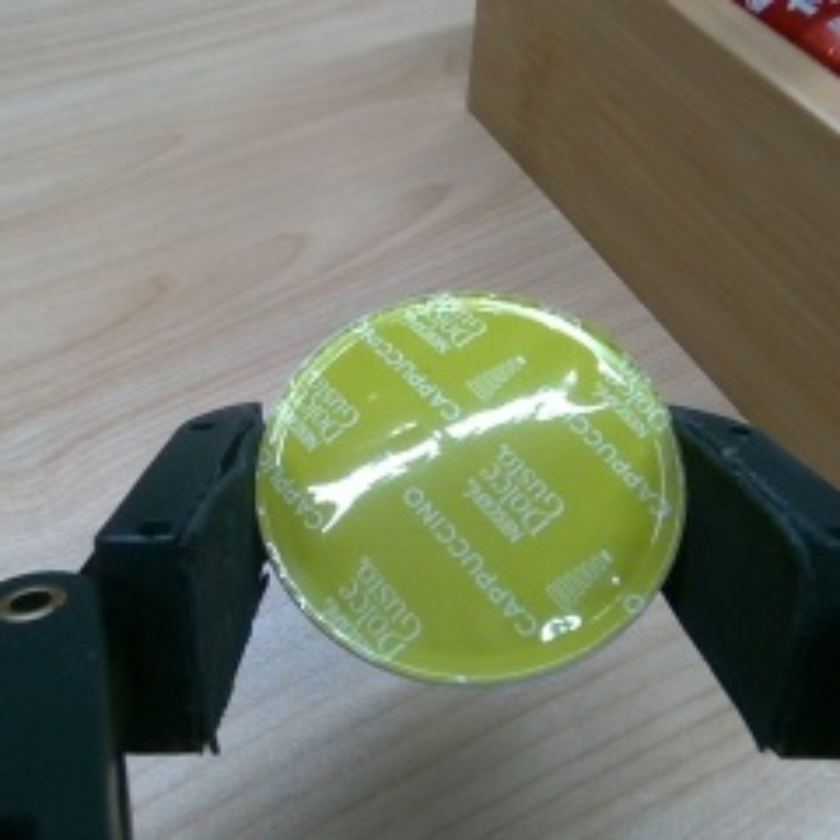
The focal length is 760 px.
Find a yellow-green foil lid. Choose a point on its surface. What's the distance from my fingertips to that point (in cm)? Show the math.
Where the fingertips would meet: at (450, 470), depth ≈ 11.4 cm
Yellow-green foil lid: at (470, 474), depth ≈ 8.2 cm
Forward = object depth − fingertip depth = 8.2 − 11.4 = -3.2 cm
Right of the fingertips ≈ 0.0 cm
Down from the fingertips ≈ -0.2 cm
Total distance = √(forward² + right² + down²) = √((-3.2)² + 0.0² + (-0.2)²) = 3.2 cm
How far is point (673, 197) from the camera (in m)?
0.187
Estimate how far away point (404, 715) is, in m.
0.156
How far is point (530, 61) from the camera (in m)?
0.220
